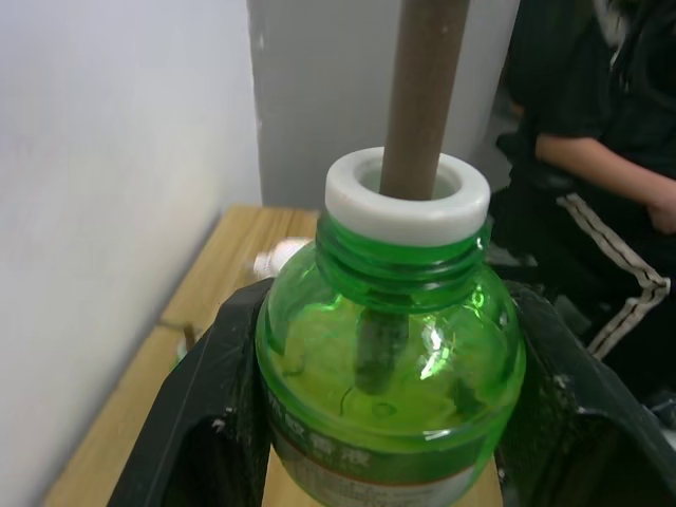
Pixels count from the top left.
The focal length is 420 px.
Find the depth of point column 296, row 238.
about 518 mm
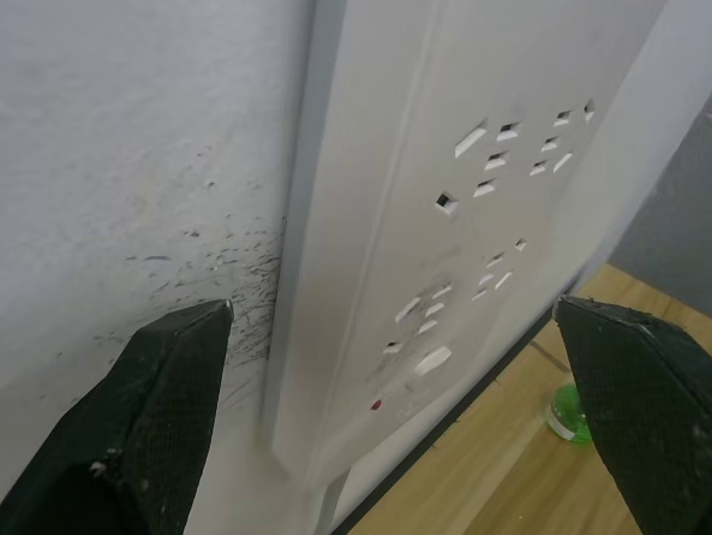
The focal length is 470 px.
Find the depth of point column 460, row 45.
about 77 mm
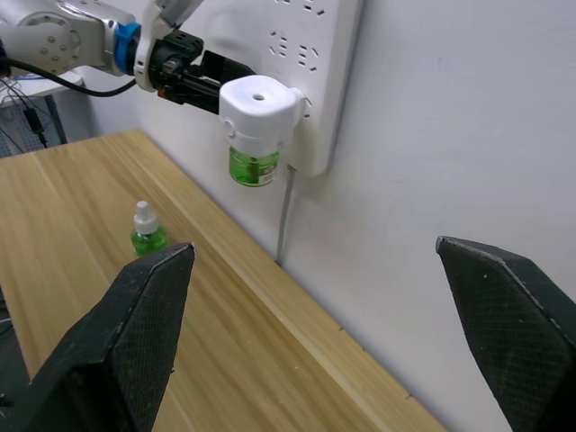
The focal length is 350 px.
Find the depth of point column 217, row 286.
about 427 mm
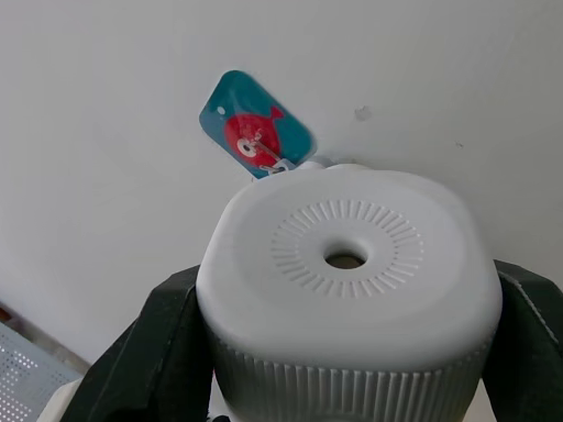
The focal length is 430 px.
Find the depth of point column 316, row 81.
about 261 mm
